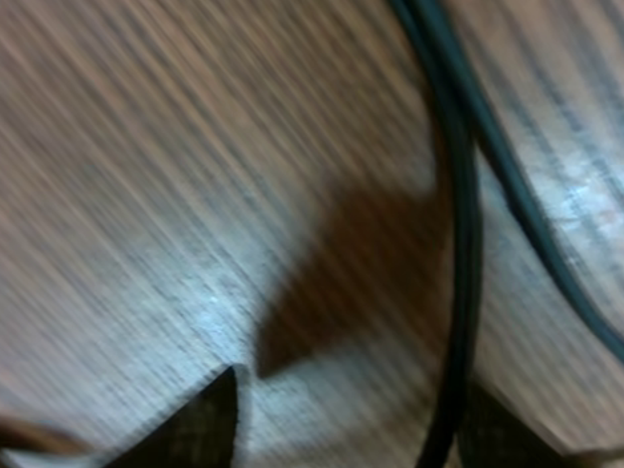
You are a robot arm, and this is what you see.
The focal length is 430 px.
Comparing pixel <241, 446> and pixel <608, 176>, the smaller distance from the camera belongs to pixel <608, 176>.
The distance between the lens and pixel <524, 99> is 7.4 centimeters.
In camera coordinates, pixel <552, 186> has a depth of 7.7 centimeters.
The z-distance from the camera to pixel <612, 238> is 7.7 centimeters.
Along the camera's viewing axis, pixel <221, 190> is 9.1 centimeters out.
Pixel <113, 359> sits 11.0 centimeters from the camera.
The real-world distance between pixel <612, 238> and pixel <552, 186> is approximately 1.6 centimeters.
